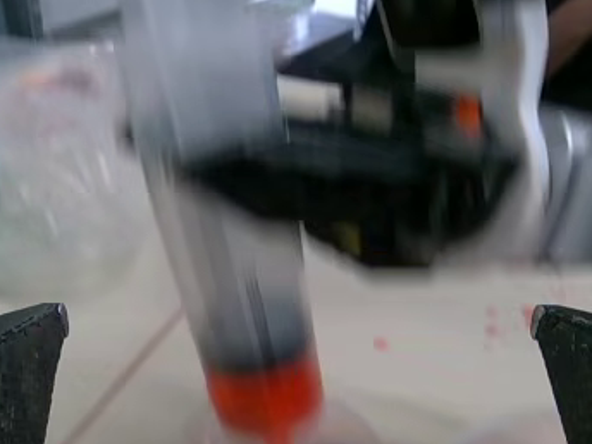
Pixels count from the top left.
sensor-to-surface at (x=98, y=288) distance: 43.0 cm
sensor-to-surface at (x=381, y=162) distance: 18.7 cm
sensor-to-surface at (x=190, y=286) distance: 19.7 cm
sensor-to-surface at (x=74, y=231) distance: 46.7 cm
sensor-to-surface at (x=276, y=403) distance: 21.2 cm
sensor-to-surface at (x=443, y=133) distance: 20.0 cm
